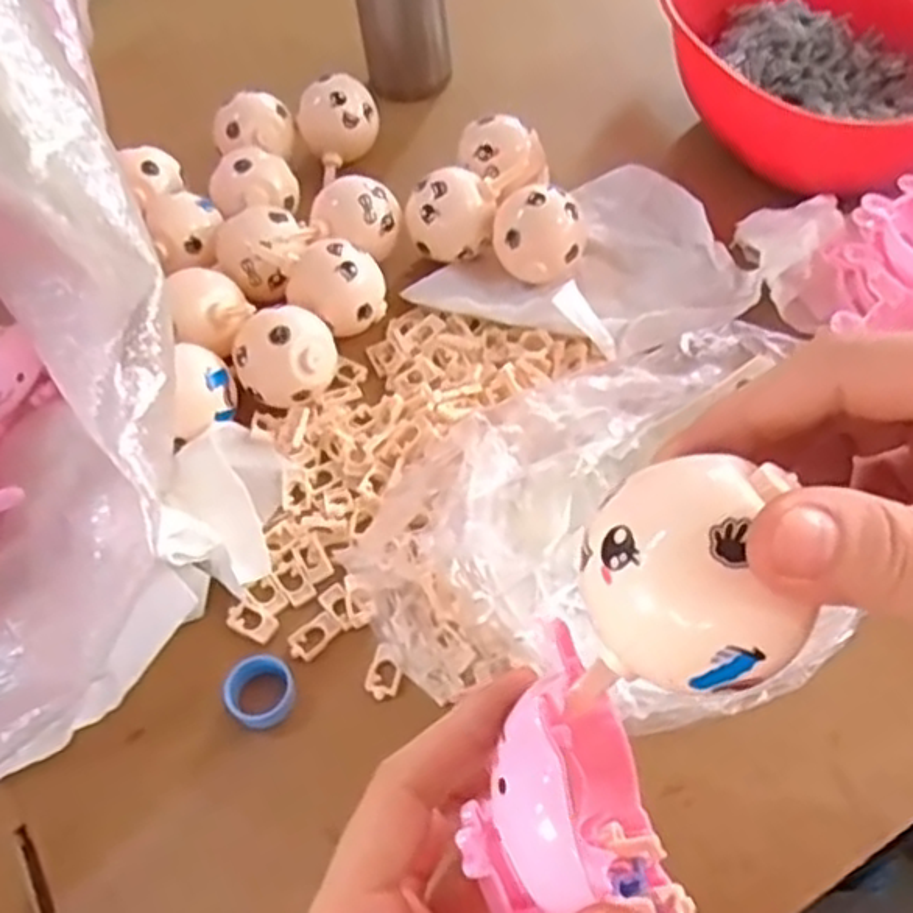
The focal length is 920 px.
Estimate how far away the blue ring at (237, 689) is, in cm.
36.7
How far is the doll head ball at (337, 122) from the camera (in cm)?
55.5
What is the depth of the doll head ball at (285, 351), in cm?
44.3
